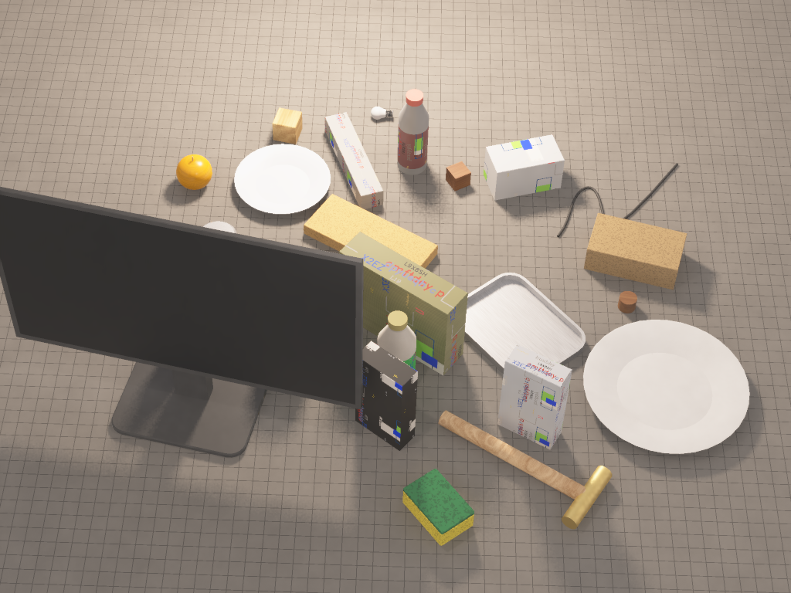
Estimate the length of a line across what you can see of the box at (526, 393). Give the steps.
Actual size ≈ 10.3 cm
Opposite edges: (502, 382), (564, 411)
Size in the image = √((564 - 502)² + (411 - 382)²) = 68 px
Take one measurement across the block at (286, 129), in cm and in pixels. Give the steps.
Actual size ≈ 5.7 cm
Opposite edges: (284, 141), (290, 110)
Size in the image = √((290 - 284)² + (141 - 110)²) = 32 px
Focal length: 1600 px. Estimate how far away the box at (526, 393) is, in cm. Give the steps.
Distance from the camera = focal length × actual size / size in the image = 1600 × 10.3 / 68 = 242.4 cm
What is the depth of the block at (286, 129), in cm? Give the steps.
Distance from the camera = focal length × actual size / size in the image = 1600 × 5.7 / 32 = 285.0 cm
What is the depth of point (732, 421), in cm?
251.9
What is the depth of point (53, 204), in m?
2.23
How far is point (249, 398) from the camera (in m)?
2.54
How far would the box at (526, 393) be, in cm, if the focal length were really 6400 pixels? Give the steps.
Distance from the camera = focal length × actual size / size in the image = 6400 × 10.3 / 68 = 969.4 cm
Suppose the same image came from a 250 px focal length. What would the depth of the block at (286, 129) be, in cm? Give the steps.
Distance from the camera = focal length × actual size / size in the image = 250 × 5.7 / 32 = 44.5 cm
